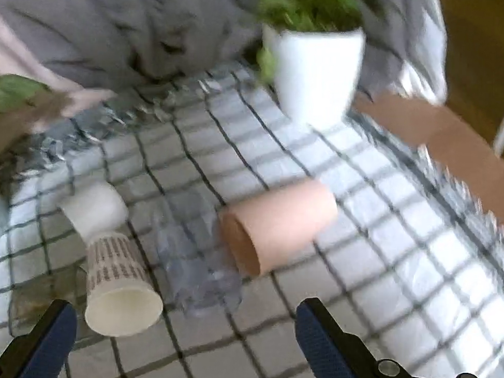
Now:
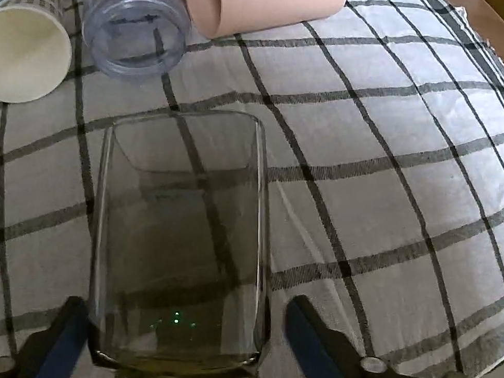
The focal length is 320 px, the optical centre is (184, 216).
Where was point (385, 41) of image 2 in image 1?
[366, 231]
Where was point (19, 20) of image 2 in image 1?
[125, 295]
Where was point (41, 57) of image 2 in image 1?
[141, 311]
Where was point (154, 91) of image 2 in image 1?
[223, 325]
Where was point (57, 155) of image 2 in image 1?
[168, 375]
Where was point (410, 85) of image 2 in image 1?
[385, 267]
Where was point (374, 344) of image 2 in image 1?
out of view
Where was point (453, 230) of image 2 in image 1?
[418, 362]
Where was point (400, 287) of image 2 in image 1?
out of view
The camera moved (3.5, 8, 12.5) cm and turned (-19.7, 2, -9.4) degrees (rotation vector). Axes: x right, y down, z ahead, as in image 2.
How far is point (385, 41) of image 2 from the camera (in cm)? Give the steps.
Match in image 1: (366, 231)
Lens distortion: too large to triangulate
Depth by eye ≈ 18.8 cm
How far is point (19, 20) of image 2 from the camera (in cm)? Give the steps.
Match in image 1: (125, 295)
Lens distortion: too large to triangulate
Depth by eye ≈ 14.4 cm
